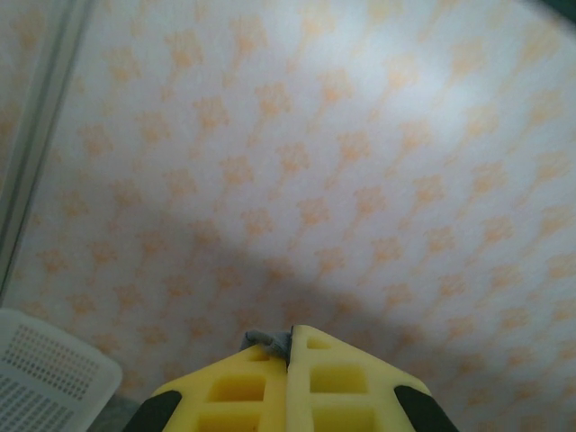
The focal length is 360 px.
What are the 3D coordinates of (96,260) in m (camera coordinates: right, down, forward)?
(-0.331, 0.077, 0.623)

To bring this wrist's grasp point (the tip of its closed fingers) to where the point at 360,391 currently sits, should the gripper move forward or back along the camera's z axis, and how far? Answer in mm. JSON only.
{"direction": "back", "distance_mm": 24}

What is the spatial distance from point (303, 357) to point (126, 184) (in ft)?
1.864

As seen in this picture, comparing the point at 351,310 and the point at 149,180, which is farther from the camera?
the point at 351,310

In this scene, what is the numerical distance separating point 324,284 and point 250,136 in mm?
289

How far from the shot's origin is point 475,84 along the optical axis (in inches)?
20.06

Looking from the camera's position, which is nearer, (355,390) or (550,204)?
(355,390)

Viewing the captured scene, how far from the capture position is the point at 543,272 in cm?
61.6

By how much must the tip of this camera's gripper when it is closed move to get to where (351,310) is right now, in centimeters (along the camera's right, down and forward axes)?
(12.4, 13.9, 55.8)

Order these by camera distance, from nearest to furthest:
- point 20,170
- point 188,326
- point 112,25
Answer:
point 112,25, point 20,170, point 188,326

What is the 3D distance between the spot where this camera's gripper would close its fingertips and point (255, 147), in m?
0.480

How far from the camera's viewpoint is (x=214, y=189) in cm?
57.5

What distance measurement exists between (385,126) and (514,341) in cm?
48.9

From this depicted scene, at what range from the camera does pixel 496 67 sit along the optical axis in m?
0.501

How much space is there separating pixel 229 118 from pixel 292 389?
20.16 inches

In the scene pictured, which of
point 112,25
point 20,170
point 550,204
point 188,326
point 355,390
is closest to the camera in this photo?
point 355,390

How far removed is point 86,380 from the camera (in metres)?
0.644

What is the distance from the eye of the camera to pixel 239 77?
0.514 meters

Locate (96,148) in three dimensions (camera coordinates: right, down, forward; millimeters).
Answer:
(-294, -108, 554)

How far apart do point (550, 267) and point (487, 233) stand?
0.138m

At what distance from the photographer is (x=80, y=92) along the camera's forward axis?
0.524 metres

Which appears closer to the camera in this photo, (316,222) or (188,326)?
(316,222)

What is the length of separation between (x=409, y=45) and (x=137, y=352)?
0.715m

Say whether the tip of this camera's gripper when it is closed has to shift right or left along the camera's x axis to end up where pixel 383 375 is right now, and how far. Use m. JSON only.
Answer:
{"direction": "right", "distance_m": 0.018}

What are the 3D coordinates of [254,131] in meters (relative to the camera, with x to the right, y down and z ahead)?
(-0.045, -0.130, 0.542)

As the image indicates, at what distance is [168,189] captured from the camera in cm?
57.6

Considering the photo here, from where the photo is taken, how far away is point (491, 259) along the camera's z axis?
60.9 cm
